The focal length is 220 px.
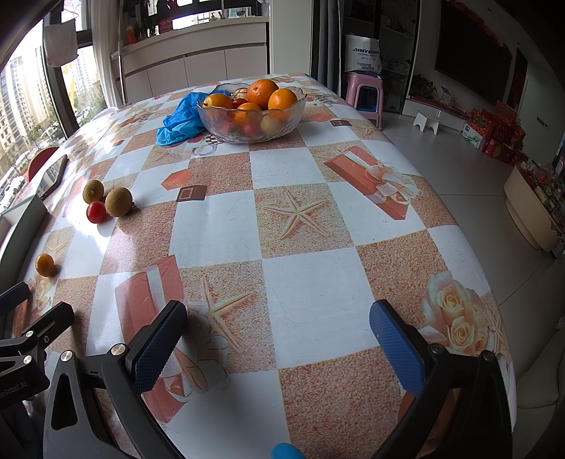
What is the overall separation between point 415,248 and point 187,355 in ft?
0.524

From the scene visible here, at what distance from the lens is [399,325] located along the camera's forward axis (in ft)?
0.259

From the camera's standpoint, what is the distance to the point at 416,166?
3.902ft

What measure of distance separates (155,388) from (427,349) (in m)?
0.131

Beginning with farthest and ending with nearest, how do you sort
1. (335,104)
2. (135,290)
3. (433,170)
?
(433,170) > (335,104) > (135,290)

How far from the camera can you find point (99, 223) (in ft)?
0.505

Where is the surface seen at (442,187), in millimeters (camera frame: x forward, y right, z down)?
(1073, 1066, -348)

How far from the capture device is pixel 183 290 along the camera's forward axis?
0.394 ft

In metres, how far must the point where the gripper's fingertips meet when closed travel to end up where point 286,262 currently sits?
0.024

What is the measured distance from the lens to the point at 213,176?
0.186m

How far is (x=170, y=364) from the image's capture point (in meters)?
0.093

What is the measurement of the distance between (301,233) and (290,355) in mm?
78

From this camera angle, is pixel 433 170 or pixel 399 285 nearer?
pixel 399 285

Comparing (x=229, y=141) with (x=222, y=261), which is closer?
(x=222, y=261)

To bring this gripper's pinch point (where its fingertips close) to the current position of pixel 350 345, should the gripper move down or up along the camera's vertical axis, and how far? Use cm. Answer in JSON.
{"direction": "down", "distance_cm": 1.8}

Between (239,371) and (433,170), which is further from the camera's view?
(433,170)

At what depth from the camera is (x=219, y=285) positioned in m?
0.122

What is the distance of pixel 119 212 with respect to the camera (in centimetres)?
14.8

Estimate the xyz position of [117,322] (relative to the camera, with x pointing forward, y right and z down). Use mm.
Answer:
(103, -101, 52)

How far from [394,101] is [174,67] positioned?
1.970 m

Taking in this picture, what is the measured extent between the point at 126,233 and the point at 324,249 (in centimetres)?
15.4

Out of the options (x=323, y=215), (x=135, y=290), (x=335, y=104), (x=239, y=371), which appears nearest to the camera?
(x=239, y=371)

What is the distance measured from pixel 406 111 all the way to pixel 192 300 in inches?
96.77

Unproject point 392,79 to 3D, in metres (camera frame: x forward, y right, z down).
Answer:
(1.400, 1.091, -1.529)

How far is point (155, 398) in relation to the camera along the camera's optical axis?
0.260 feet

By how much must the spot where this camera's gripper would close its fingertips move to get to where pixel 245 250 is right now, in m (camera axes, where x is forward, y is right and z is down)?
(0.008, -0.021, -0.030)

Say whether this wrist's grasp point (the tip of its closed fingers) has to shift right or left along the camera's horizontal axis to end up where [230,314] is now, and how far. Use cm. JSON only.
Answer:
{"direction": "left", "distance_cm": 2.6}
